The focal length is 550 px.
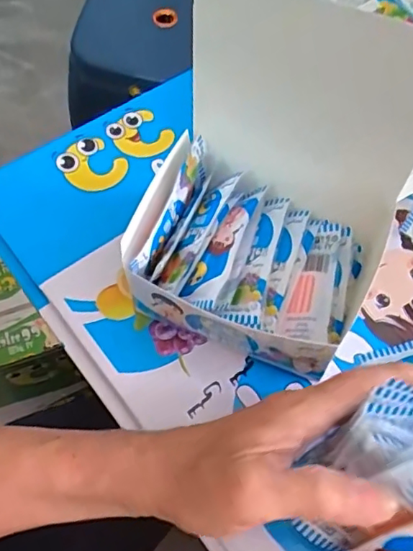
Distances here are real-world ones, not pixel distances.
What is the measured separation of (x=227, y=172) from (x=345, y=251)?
10.1 cm

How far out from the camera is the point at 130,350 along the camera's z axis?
0.389m

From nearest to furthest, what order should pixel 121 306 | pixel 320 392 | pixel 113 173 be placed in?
pixel 320 392
pixel 121 306
pixel 113 173

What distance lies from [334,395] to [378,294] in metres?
0.150

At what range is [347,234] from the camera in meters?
0.395

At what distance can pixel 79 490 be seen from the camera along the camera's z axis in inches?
10.82

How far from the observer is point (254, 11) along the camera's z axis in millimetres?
290

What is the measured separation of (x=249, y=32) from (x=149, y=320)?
0.200 metres

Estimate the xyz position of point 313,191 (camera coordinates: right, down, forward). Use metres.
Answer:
(0.076, -0.059, 0.390)

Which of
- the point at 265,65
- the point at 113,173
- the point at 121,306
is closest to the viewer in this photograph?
the point at 265,65

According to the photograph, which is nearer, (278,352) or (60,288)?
(278,352)

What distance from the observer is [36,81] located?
56.26 inches

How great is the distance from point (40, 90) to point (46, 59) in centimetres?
8.1

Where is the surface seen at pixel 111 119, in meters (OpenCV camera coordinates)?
(-0.083, -0.135, 0.486)

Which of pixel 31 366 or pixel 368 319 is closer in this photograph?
pixel 368 319

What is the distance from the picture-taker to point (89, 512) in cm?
28.0

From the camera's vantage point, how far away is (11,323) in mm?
665

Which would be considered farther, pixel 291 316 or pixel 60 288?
pixel 60 288

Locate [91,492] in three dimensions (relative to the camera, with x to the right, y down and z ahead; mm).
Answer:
(-59, 111, 275)

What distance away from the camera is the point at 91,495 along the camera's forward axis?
27.5 cm

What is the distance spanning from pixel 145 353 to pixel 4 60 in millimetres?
1317

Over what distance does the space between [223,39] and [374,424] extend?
0.726ft

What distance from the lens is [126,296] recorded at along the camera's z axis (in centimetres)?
40.2
